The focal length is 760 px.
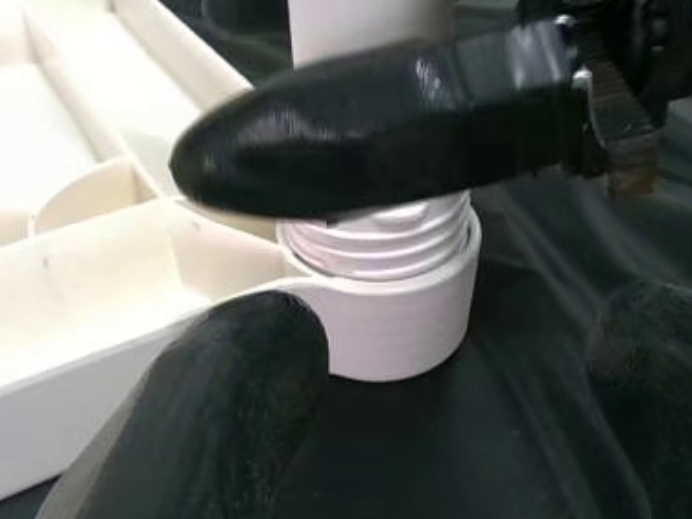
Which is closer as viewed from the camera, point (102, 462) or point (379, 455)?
point (102, 462)

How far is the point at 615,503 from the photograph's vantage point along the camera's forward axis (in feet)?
0.552

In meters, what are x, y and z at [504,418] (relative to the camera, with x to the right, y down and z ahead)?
(0.040, 0.039, 0.186)

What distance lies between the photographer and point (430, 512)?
0.168m

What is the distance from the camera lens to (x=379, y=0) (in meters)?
0.133

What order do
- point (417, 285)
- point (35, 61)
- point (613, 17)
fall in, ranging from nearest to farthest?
1. point (613, 17)
2. point (417, 285)
3. point (35, 61)

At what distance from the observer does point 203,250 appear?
0.617ft

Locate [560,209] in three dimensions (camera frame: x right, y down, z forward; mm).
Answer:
(72, -17, 251)

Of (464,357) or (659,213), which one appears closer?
(464,357)

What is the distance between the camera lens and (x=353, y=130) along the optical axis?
0.121 m

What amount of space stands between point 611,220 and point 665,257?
22 mm

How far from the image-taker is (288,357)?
0.293ft

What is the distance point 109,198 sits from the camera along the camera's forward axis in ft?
0.667

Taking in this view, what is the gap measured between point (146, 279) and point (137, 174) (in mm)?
29

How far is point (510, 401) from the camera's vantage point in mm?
190

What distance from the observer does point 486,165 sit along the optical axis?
12.7 cm

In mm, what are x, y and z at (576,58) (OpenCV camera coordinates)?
(38, -33, 123)

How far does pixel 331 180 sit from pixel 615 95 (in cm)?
4.8

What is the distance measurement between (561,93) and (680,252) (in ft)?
0.454

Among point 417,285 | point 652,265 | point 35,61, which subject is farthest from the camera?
point 35,61

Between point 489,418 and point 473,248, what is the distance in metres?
0.043

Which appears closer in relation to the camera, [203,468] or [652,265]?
[203,468]

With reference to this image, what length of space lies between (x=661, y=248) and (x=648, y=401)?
0.564 feet
